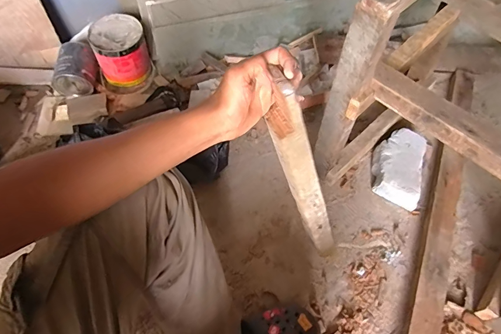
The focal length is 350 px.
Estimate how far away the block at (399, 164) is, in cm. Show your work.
Edges: (406, 127), (396, 205)
Real span ~ 21.0 cm
Apparent span = sqrt((406 - 396)**2 + (205 - 127)**2) = 79 px
Depth = focal length * real span / apparent span = 350 * 21.0 / 79 = 93.0 cm
